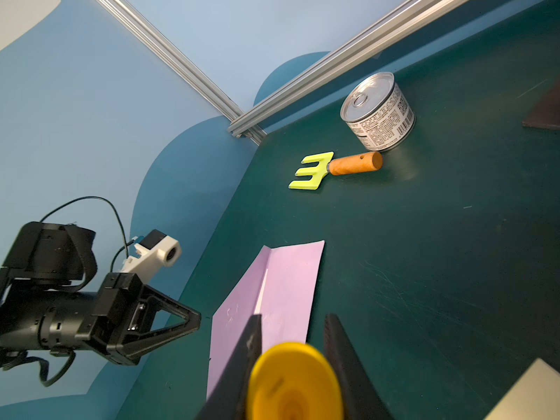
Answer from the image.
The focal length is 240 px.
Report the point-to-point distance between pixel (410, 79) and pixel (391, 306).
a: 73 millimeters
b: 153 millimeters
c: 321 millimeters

c

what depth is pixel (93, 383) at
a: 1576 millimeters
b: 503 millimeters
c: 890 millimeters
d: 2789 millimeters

b

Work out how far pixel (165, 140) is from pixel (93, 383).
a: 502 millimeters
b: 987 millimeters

a

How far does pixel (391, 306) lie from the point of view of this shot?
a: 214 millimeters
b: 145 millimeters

a

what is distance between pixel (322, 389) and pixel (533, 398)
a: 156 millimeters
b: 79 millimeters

a

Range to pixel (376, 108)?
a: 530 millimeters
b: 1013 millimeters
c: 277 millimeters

c

